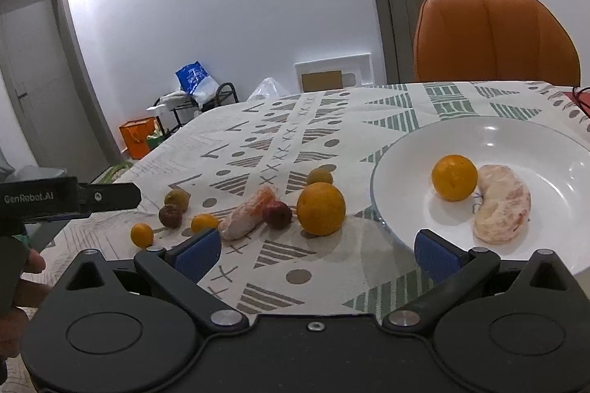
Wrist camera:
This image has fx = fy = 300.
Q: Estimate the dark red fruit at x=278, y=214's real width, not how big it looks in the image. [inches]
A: 1.0in
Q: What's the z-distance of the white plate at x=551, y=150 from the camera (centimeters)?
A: 22.2cm
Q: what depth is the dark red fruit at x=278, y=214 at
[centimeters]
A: 25.6cm
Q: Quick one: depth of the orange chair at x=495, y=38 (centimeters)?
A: 65.4cm
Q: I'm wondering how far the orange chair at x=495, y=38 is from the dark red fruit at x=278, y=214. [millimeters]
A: 740mm
